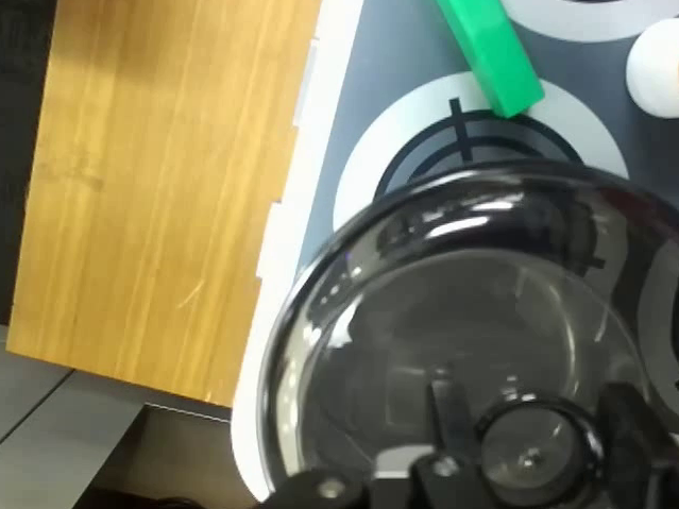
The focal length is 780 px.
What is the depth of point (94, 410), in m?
1.003
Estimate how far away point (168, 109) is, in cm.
77.9
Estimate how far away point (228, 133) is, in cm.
79.3
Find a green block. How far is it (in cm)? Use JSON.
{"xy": [516, 83], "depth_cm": 26.4}
